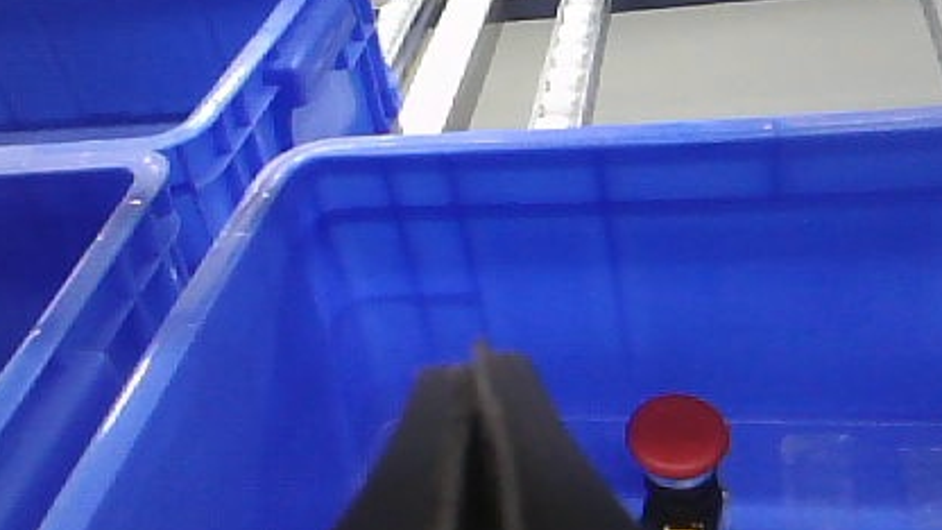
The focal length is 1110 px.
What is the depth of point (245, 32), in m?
0.842
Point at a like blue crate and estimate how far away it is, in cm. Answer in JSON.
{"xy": [211, 41], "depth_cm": 85.3}
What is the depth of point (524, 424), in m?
0.097
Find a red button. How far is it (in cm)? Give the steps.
Location: (678, 436)
Edges: (628, 437), (728, 437)
Apparent size = 728 − 628 = 100 px
Physical size ≈ 3.7 cm
Depth = focal length × physical size ÷ apparent size = 1110 × 3.7 ÷ 100 = 41.1 cm
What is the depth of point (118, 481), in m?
0.344
